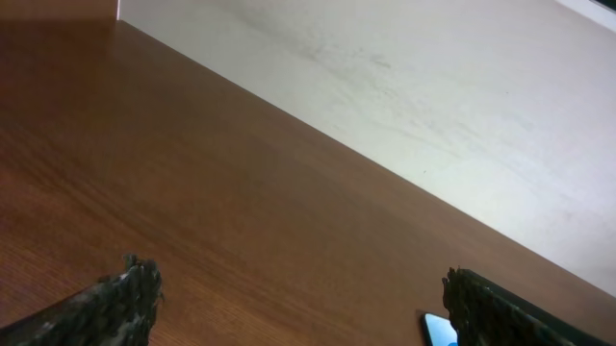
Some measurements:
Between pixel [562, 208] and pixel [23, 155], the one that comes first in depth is pixel [23, 155].
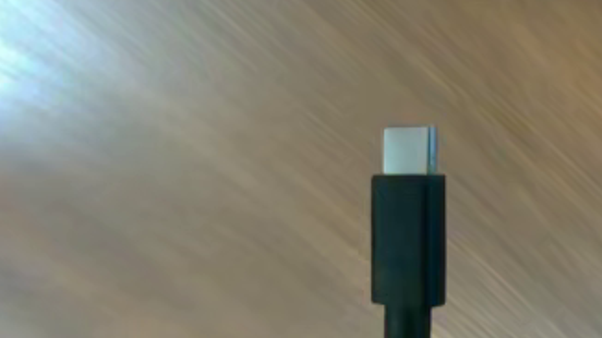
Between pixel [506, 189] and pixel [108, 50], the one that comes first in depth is pixel [506, 189].
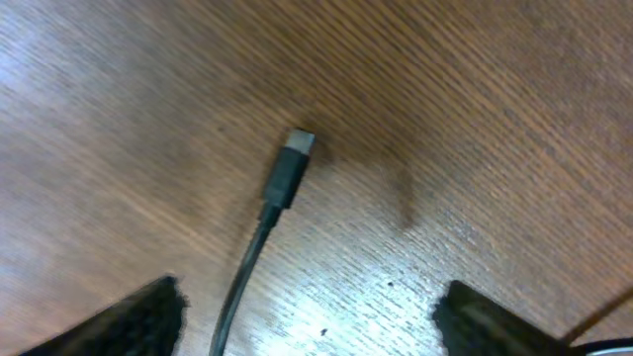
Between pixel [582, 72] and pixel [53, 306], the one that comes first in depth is pixel [582, 72].
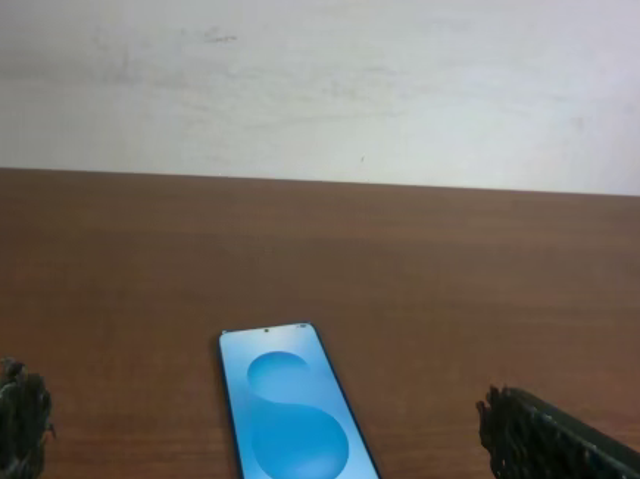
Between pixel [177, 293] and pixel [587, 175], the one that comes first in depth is pixel [177, 293].
